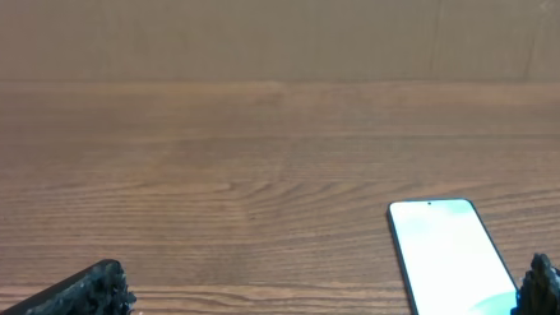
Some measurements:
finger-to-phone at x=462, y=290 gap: 22 cm.
